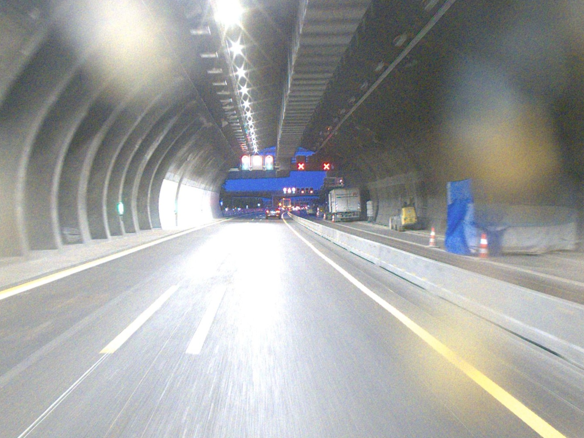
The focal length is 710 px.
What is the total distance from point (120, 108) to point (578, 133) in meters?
15.4

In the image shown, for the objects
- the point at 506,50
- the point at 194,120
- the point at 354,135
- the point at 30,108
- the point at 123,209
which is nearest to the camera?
the point at 30,108

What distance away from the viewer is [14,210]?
1819cm

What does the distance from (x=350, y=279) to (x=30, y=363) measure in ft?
30.2

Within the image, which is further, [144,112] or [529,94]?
[144,112]

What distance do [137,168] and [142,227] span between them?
17.8ft

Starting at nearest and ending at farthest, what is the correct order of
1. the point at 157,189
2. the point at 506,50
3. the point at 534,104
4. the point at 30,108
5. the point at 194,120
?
the point at 30,108
the point at 506,50
the point at 534,104
the point at 194,120
the point at 157,189

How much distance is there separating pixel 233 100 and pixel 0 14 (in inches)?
979

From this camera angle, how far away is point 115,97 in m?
24.4

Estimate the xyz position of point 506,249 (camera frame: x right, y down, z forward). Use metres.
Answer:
(6.84, 0.93, 22.81)

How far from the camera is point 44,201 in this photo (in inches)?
839

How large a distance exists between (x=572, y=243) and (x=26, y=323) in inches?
737

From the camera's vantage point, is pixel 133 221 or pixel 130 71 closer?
pixel 130 71

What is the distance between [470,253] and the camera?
22834 mm

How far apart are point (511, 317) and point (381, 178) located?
52437 millimetres

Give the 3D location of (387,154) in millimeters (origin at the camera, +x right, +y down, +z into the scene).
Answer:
(6998, -4522, 51998)

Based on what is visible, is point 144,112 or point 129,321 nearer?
point 129,321

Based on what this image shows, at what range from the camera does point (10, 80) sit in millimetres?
15136

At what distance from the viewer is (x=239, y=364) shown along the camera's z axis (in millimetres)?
6886

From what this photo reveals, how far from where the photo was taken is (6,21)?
1347 centimetres

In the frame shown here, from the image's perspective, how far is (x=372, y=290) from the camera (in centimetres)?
1321

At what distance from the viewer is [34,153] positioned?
21.3m

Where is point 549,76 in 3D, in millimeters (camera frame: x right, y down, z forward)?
(7945, -4177, 21956)
